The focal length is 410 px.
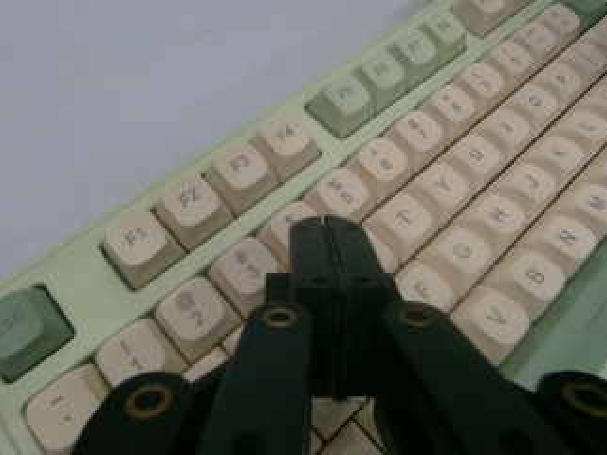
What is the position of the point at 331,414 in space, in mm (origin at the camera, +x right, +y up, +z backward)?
(6, -41, -91)

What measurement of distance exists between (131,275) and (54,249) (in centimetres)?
2.8

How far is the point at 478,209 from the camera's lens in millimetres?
134

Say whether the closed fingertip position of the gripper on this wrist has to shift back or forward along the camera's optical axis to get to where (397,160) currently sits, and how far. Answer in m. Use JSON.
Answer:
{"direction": "forward", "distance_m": 0.023}

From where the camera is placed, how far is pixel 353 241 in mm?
89

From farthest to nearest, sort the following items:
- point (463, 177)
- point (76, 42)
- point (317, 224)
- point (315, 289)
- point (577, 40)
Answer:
point (76, 42)
point (577, 40)
point (463, 177)
point (317, 224)
point (315, 289)

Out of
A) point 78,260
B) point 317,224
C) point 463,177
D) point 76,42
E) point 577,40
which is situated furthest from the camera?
point 76,42

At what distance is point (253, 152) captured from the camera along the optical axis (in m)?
0.130

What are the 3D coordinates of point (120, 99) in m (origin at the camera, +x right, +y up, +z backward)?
(-0.087, 0.061, -0.191)

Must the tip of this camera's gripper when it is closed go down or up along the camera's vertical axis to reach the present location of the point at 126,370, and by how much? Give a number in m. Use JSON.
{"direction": "down", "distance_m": 0.028}

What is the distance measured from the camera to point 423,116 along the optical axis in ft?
0.478

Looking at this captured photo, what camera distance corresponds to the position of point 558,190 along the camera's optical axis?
14.4cm

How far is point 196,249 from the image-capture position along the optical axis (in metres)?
0.123

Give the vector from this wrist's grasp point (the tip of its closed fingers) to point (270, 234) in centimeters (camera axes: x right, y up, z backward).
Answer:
(-1.3, 0.6, -0.6)

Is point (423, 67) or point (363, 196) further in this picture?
point (423, 67)

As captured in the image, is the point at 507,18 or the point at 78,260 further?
the point at 507,18

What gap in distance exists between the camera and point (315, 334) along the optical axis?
7.5 centimetres

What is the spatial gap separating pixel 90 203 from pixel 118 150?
0.028 m

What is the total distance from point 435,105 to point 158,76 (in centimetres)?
13.3

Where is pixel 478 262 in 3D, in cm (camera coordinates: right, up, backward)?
(5.2, -1.0, -12.4)

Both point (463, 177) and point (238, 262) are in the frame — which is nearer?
point (238, 262)

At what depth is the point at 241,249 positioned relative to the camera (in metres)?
0.117

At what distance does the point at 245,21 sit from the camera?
0.223m

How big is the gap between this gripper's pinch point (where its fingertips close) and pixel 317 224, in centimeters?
1.9

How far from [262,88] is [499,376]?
0.173 meters

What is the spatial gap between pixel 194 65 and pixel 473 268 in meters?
0.162

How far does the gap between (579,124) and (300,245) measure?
0.128 meters
